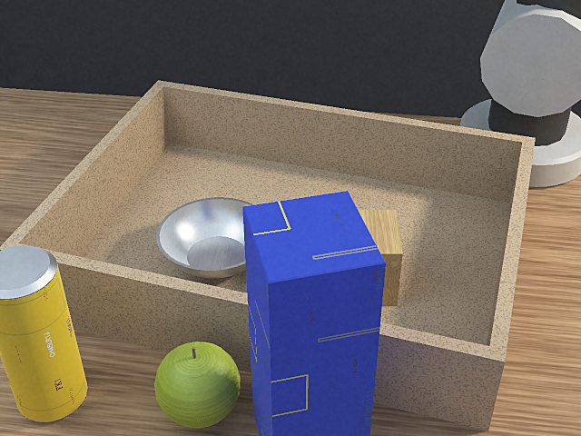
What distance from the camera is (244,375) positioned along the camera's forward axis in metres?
0.624

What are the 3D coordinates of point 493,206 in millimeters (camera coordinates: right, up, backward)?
(205, 11, -793)

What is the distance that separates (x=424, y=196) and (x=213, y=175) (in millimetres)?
223

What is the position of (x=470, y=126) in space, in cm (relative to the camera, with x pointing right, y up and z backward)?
(19.6, 9.9, -85.4)

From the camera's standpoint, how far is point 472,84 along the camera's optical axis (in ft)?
3.833

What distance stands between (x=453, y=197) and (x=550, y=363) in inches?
8.89

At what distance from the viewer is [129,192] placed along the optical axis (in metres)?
0.814

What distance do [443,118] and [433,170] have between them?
0.505ft

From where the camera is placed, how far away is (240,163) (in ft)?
2.814

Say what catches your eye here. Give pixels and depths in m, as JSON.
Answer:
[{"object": "bowl", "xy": [205, 237], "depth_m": 0.749}]

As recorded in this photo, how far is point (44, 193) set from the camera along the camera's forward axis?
819 millimetres

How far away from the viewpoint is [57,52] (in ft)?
4.046

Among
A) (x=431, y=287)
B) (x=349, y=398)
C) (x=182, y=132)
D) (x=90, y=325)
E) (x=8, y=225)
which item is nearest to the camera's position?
(x=349, y=398)

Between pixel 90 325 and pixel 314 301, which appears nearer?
pixel 314 301

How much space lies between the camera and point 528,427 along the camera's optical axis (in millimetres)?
583

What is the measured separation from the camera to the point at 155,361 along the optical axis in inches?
25.02

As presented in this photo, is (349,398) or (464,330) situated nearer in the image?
(349,398)

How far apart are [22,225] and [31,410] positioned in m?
0.160
